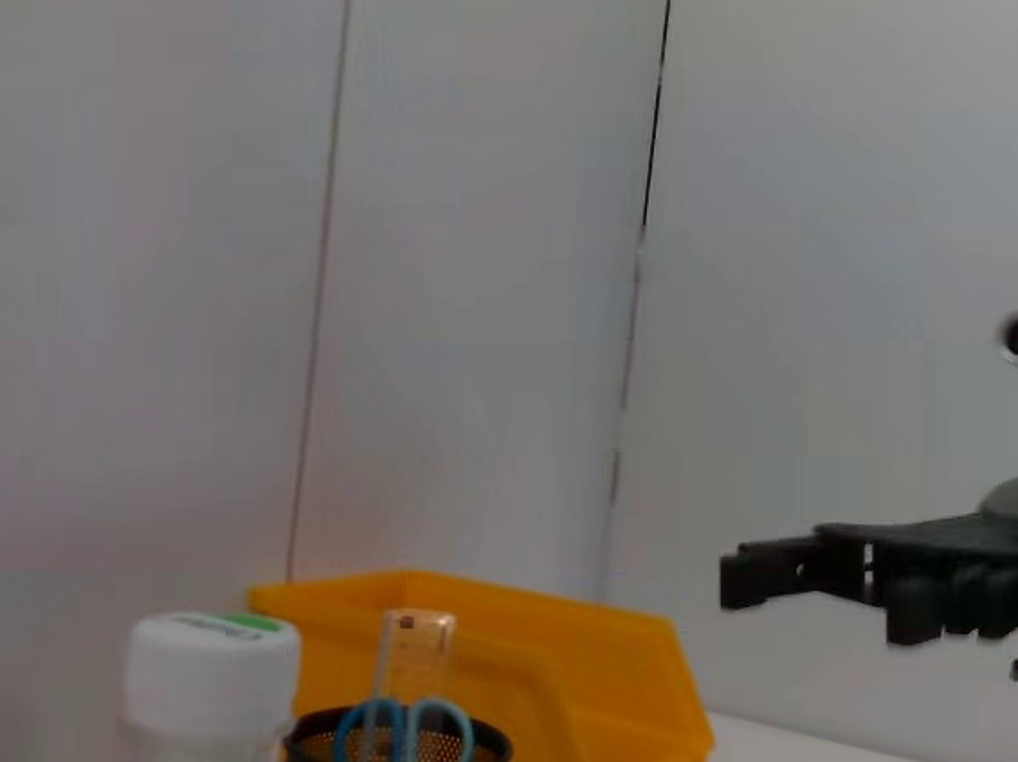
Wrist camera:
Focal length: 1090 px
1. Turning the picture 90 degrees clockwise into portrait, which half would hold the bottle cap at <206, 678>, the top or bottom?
top
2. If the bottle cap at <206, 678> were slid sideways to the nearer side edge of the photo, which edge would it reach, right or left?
left
